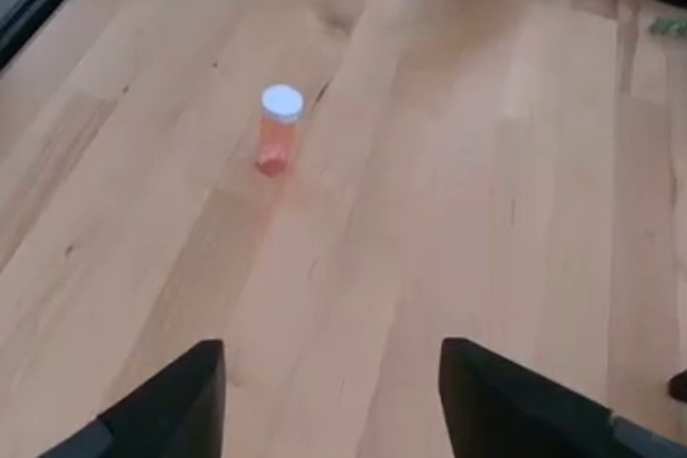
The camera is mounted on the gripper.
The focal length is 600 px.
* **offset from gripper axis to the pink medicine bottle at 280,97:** Left: 0.007 m, then up: 0.018 m
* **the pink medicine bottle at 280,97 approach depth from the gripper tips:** 0.306 m
